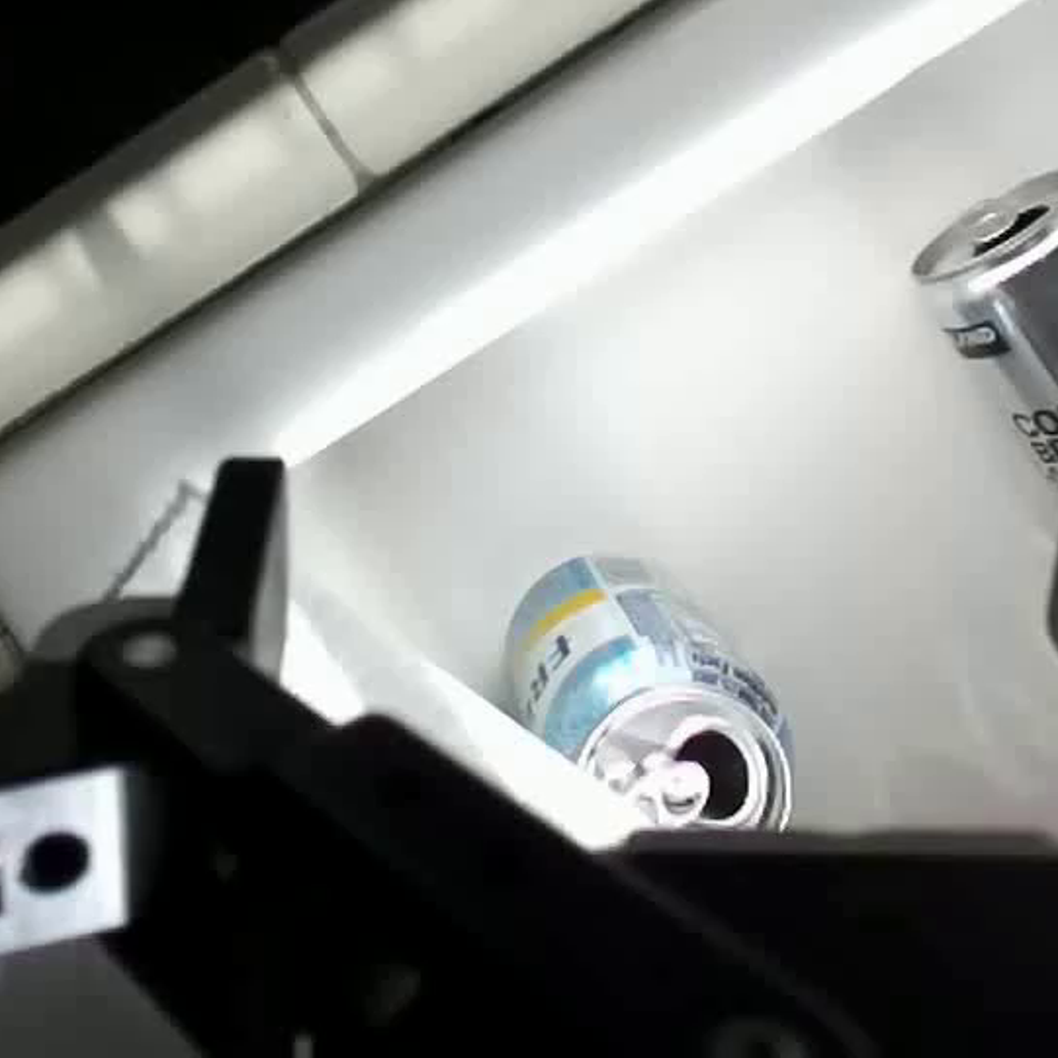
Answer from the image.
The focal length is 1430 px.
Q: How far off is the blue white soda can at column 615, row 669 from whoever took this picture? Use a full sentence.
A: The camera sees the blue white soda can at column 615, row 669 at a depth of 364 mm.
